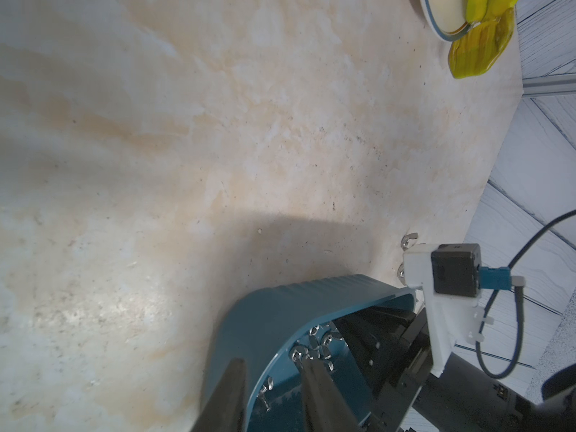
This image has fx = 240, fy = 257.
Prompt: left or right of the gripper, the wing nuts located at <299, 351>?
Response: right

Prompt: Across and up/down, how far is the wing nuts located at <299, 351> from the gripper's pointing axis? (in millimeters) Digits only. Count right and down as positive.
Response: (36, 143)

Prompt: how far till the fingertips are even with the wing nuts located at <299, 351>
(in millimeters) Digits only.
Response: 114

